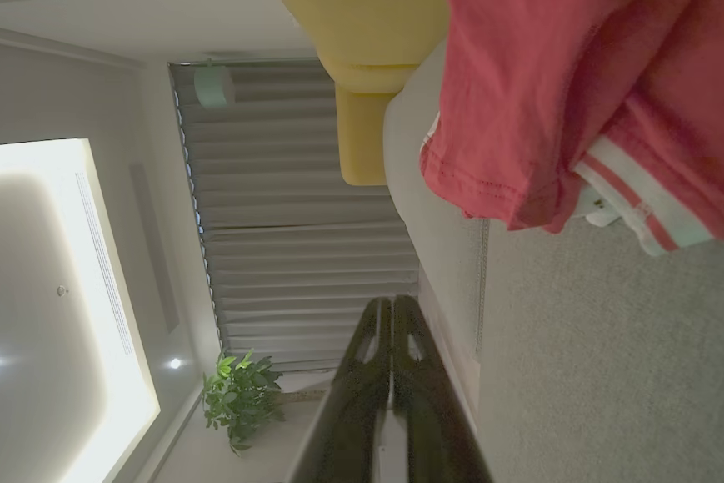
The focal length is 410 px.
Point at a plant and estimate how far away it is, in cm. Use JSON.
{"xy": [241, 390], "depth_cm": 351.5}
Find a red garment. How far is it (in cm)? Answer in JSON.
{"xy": [622, 73], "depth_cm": 12.9}
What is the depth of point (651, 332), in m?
0.165
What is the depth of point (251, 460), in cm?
323.4
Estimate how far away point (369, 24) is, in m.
0.832
